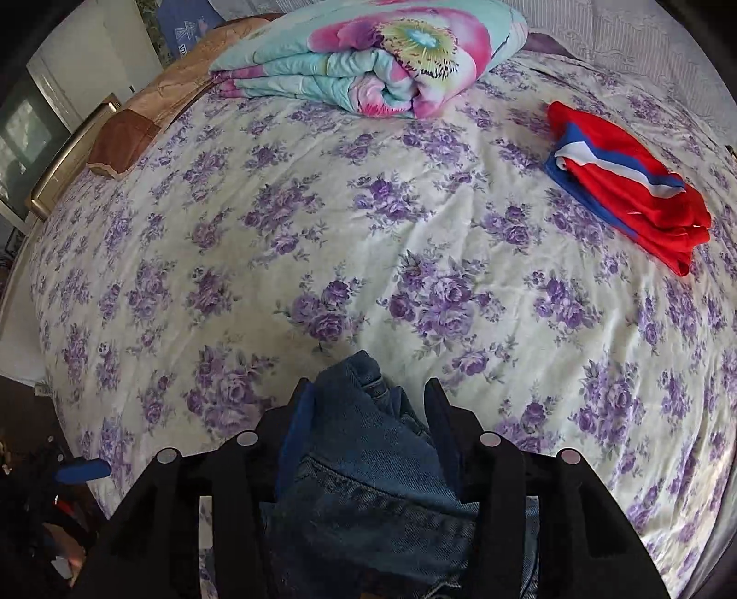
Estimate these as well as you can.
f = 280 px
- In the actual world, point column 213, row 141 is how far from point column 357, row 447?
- 39.9 centimeters
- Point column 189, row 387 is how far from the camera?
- 17.4 centimeters
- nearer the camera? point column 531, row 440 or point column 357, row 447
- point column 357, row 447
